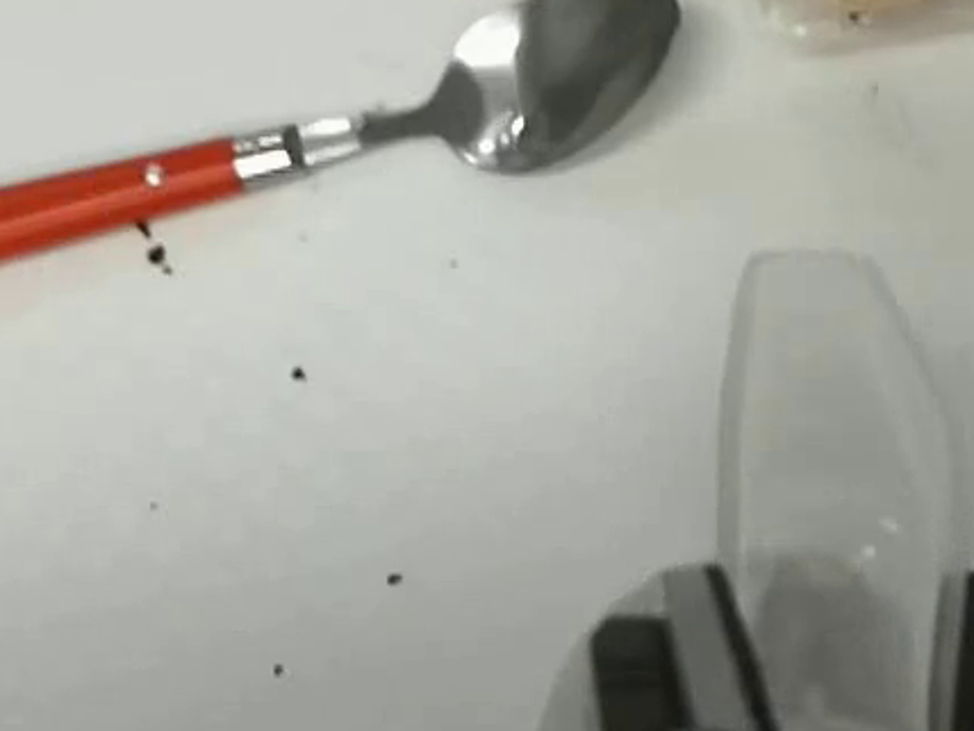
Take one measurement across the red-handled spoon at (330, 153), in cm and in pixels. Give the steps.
Physical span ≈ 15.7 cm
Edges: (46, 252), (676, 33)
Apparent span = √((676 - 46)² + (252 - 33)²) = 667 px
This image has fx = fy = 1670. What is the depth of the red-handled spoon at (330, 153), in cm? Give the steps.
Depth = focal length × physical span / apparent span = 1670 × 15.7 / 667 = 39.3 cm
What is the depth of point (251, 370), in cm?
38.9
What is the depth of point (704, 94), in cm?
38.2
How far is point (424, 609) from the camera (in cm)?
37.7
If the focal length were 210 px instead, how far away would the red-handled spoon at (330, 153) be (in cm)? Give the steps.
Depth = focal length × physical span / apparent span = 210 × 15.7 / 667 = 4.9 cm
